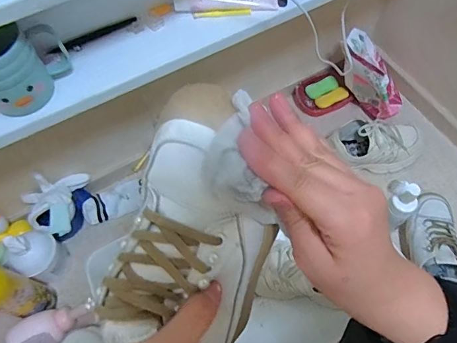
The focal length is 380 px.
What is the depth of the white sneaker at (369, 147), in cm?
81.5
